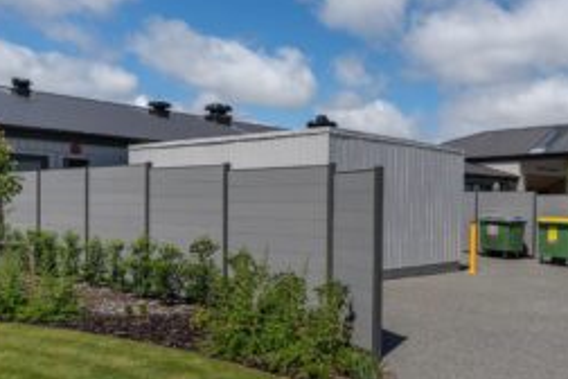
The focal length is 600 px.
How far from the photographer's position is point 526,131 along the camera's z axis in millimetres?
43350

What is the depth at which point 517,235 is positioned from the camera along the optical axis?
1783 centimetres

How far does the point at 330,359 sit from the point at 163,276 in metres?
4.49

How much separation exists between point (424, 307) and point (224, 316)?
426 cm

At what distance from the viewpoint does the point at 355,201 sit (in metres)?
6.94

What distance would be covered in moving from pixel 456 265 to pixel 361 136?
4.78m

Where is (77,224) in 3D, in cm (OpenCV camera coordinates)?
(-407, 76, 1325)

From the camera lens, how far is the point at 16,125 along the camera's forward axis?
1910cm

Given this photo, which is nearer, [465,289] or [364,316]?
[364,316]

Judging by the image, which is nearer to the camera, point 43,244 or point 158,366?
point 158,366

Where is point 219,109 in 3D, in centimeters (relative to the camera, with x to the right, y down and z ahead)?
(-275, -366, 2936)

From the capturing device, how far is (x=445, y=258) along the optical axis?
15.0 metres

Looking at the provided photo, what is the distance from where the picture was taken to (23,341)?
7.67 m

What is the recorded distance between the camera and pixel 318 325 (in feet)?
21.4

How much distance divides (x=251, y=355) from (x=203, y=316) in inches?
49.0

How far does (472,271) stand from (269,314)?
9097 mm

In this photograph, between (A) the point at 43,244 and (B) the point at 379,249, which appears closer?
(B) the point at 379,249

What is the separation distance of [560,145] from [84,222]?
1328 inches

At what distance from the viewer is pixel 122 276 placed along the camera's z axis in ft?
36.5

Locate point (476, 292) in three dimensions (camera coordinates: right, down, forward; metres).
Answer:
(3.98, 2.12, 11.81)

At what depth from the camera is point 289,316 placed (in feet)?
22.3
